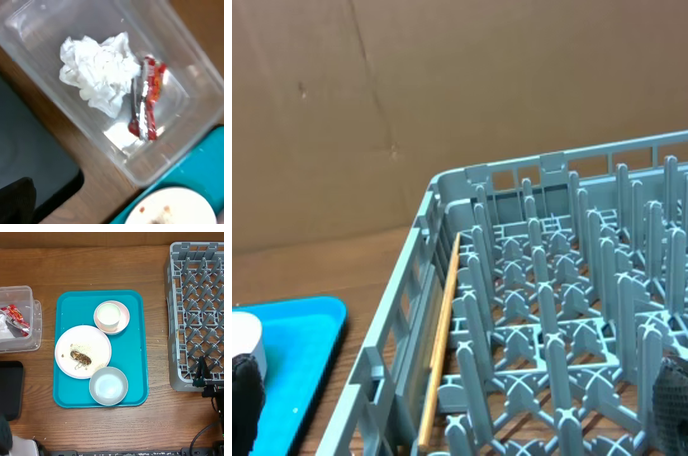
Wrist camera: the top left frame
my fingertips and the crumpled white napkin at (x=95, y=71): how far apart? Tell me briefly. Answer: Something like 23.9 centimeters.
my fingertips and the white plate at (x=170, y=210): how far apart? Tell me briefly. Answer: Something like 32.9 centimeters.
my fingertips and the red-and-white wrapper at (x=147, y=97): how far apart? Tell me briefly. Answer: Something like 25.1 centimeters.
